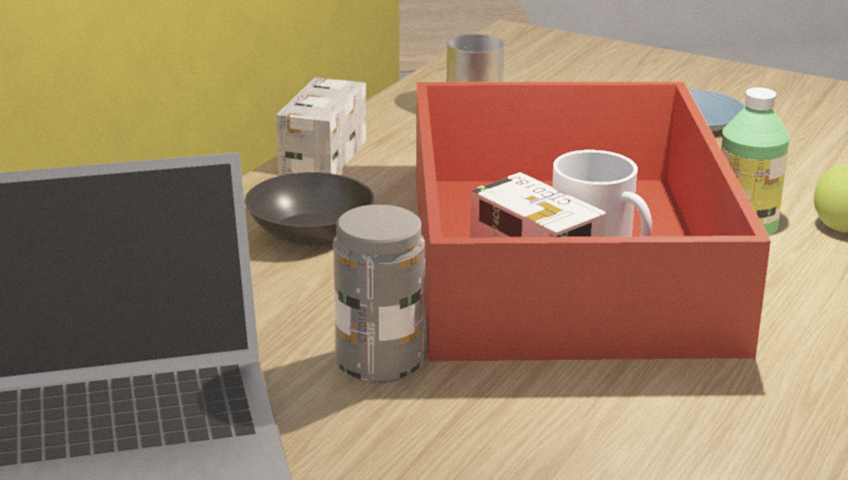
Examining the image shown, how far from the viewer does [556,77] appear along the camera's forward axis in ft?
6.593

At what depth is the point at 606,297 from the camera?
4.333ft

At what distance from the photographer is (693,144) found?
5.126ft

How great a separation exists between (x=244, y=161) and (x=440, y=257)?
79.2 cm

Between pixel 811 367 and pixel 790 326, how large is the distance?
0.244 ft

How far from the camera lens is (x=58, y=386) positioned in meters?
1.276

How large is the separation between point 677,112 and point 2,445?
32.52 inches

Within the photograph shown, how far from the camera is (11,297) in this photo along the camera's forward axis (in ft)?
4.179

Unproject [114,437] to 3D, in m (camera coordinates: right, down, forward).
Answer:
(-0.253, 0.162, 1.209)

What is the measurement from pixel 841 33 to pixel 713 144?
9.029 feet

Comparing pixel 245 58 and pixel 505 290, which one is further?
pixel 245 58

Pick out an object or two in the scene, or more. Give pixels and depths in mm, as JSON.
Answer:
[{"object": "jar", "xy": [379, 293], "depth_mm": 1263}, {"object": "box", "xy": [321, 127], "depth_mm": 1667}]

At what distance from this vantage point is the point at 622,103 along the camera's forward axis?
5.435 feet

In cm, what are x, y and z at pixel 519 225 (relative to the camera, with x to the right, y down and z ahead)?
(9.3, -1.4, 143.8)

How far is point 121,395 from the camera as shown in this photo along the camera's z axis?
49.77 inches

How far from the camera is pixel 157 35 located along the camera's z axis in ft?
5.909

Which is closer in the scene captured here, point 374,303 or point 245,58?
point 374,303
